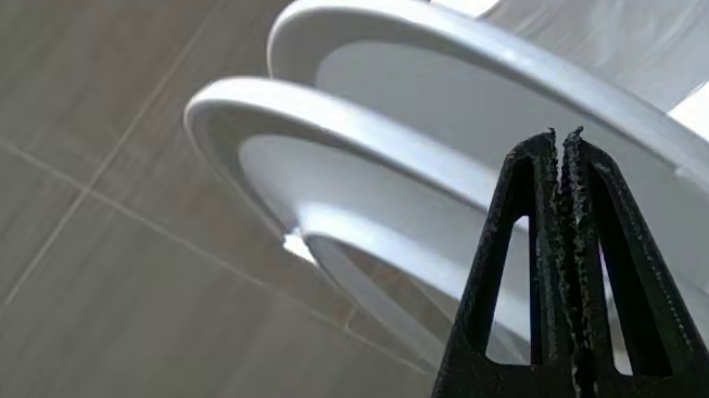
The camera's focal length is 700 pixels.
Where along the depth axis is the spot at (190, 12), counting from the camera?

73.0 centimetres

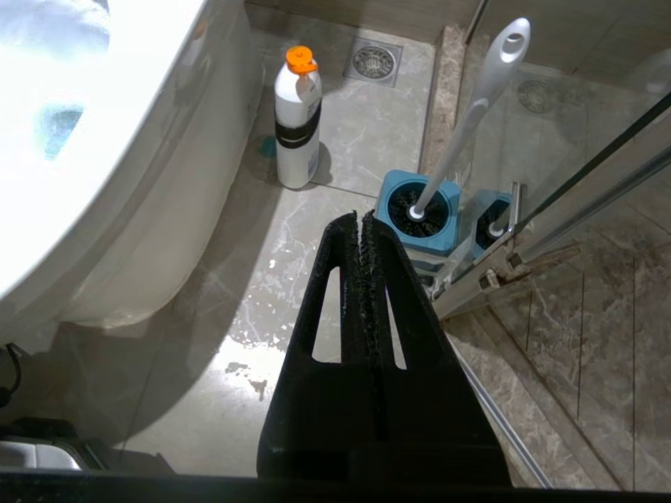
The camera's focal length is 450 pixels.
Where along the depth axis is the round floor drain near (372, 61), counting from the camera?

83.1 centimetres

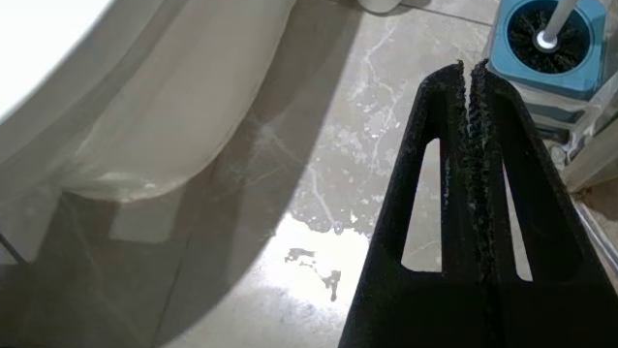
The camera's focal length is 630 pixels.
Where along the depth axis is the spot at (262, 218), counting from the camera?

66.9 centimetres

